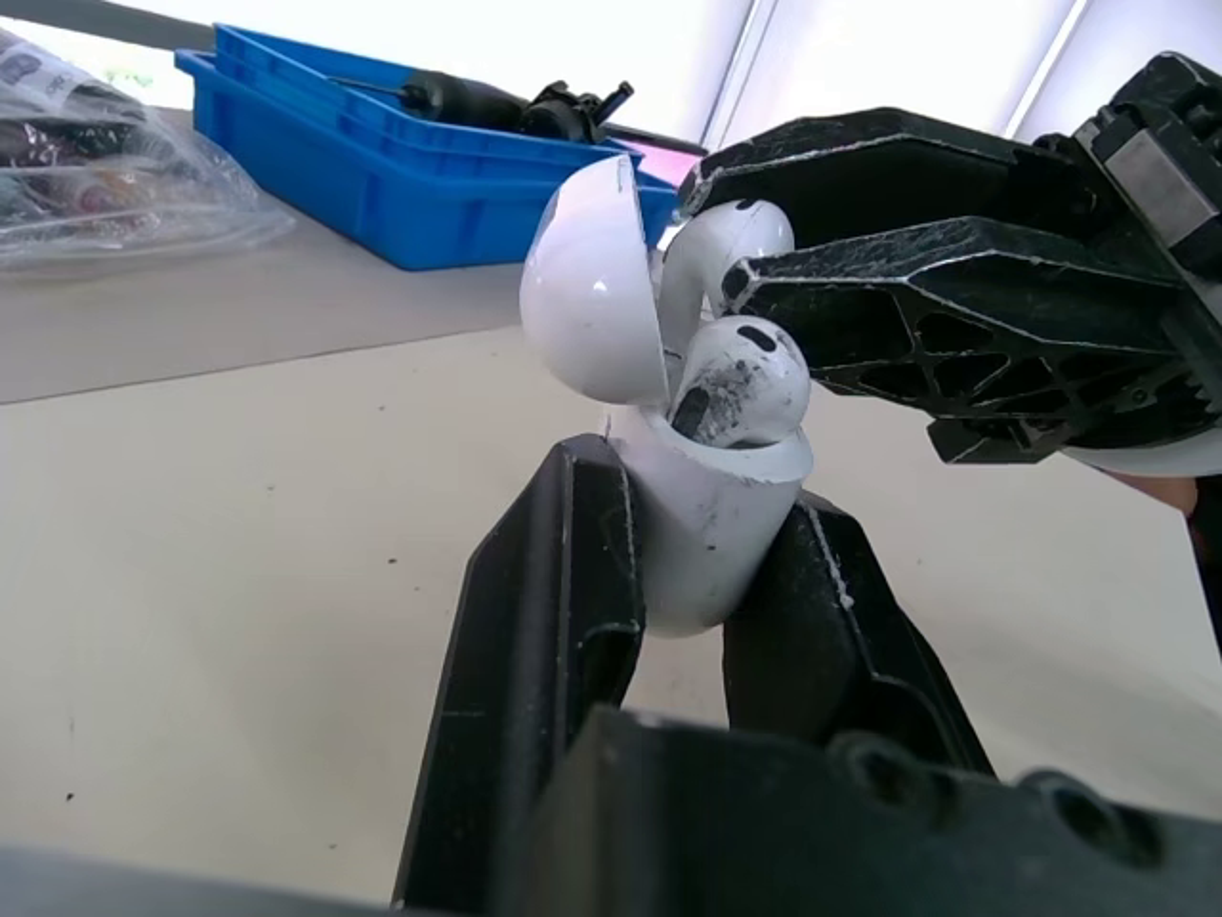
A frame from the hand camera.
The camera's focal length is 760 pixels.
Q: how wide the lid near (587, 291) is?
A: around 13 mm
Q: I'd like to know the width of the earbud near (745, 386).
A: around 12 mm
Q: What's the distance to the earbud near (745, 386) from the camera position?
A: around 71 mm
Q: How much distance separates the camera from the lid near (587, 291)?
A: around 68 mm
